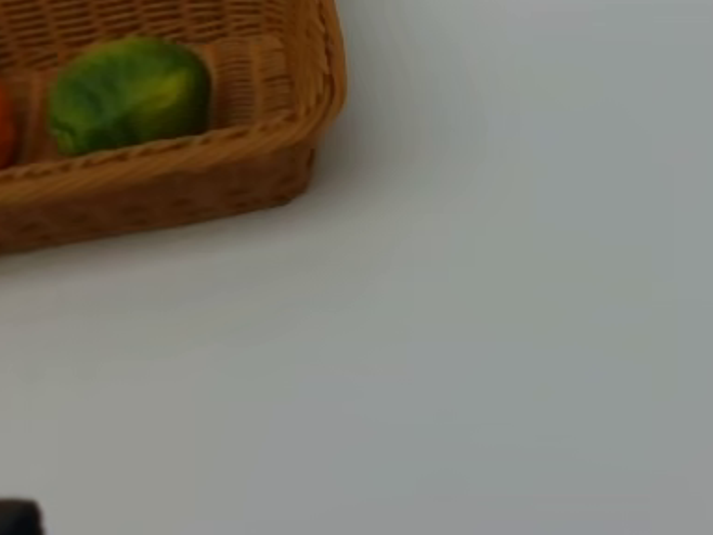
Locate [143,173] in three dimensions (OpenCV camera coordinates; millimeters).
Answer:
(-93, -41, 498)

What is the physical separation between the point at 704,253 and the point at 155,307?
252 millimetres

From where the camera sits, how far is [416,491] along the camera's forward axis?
43.4 cm

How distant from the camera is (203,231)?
55.7cm

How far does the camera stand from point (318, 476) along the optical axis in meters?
0.446

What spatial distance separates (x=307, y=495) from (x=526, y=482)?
0.281 ft

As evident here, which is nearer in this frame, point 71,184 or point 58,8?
point 71,184

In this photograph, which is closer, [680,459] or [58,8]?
[680,459]

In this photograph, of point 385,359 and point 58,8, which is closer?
point 385,359

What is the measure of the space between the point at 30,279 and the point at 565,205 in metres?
0.260

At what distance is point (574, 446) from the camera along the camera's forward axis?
436 millimetres

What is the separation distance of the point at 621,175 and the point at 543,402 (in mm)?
142

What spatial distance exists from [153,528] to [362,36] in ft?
1.077

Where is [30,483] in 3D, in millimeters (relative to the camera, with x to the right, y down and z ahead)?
(-132, 88, 466)

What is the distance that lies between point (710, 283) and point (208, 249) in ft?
0.772

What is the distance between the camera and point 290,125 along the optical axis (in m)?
0.496

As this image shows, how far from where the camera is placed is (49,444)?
479 mm

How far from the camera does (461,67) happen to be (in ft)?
2.033

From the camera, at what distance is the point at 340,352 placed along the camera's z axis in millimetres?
489

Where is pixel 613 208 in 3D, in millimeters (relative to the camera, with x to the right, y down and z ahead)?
(122, -28, 524)

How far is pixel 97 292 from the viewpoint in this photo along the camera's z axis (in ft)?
1.766
